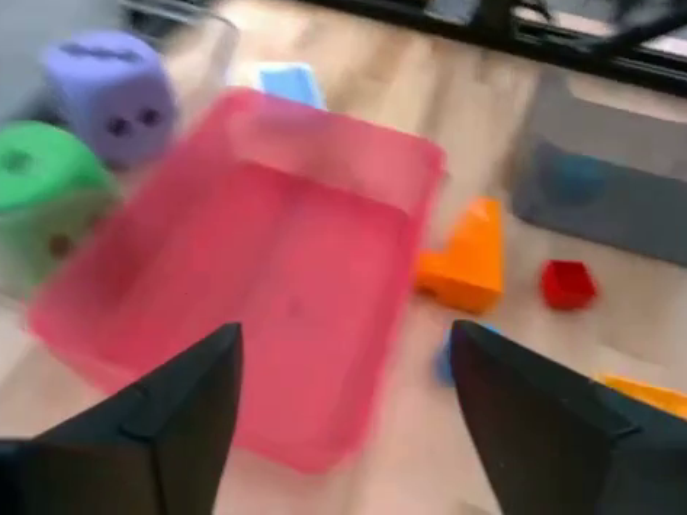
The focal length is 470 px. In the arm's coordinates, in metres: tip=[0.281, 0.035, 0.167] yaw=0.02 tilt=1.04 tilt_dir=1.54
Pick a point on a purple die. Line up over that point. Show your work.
Purple die: pixel (105, 70)
Where the gripper would land: (296, 510)
Gap right in the picture ≈ -0.157 m
Gap up in the picture ≈ 0.282 m
Picture right, in the arm's axes = (cos(yaw), sin(yaw)) = (cos(0.02), sin(0.02)) = (1.000, 0.020)
Picture up, in the arm's axes = (-sin(yaw), cos(yaw)) = (-0.020, 1.000)
Move = gap right × picture right + gap up × picture up = -0.157 × (1.000, 0.020) + 0.282 × (-0.020, 1.000) = (-0.163, 0.279) m
New position = tip + move = (0.281, 0.035) + (-0.163, 0.279) = (0.118, 0.314) m
Distance to move = √((-0.163)² + 0.279²) = 0.323 m
Lined up to begin with (within 0.02 m)? 0.323 ≥ 0.02, so no
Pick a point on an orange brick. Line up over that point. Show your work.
Orange brick: pixel (459, 273)
Where the gripper would land: (296, 510)
Gap right in the picture ≈ 0.110 m
Gap up in the picture ≈ 0.145 m
Picture right, in the arm's axes = (cos(yaw), sin(yaw)) = (cos(0.02), sin(0.02)) = (1.000, 0.020)
Picture up, in the arm's axes = (-sin(yaw), cos(yaw)) = (-0.020, 1.000)
Move = gap right × picture right + gap up × picture up = 0.110 × (1.000, 0.020) + 0.145 × (-0.020, 1.000) = (0.107, 0.147) m
New position = tip + move = (0.281, 0.035) + (0.107, 0.147) = (0.388, 0.182) m
Distance to move = √(0.107² + 0.147²) = 0.182 m
Lined up to begin with (within 0.02 m)? 0.182 ≥ 0.02, so no
